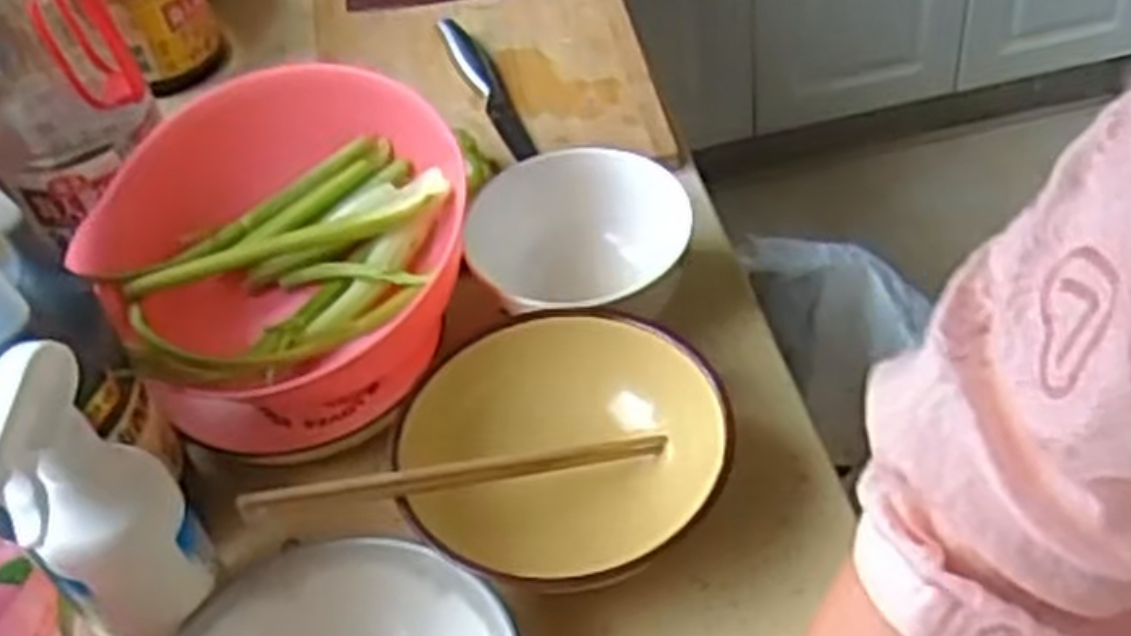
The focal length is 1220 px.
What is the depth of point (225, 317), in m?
0.675
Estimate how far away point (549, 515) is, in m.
0.652
